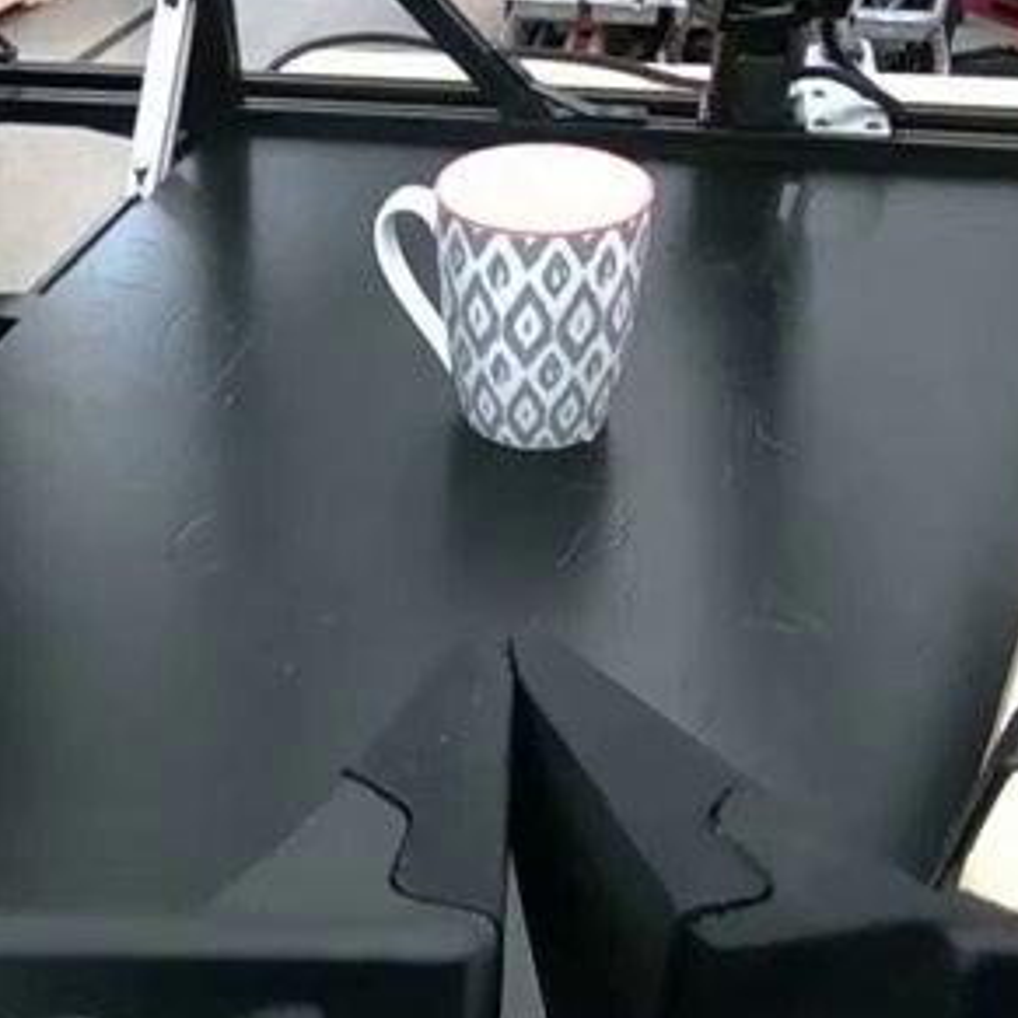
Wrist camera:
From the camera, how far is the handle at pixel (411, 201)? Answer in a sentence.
Its depth is about 43.4 cm.
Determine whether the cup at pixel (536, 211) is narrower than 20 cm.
yes
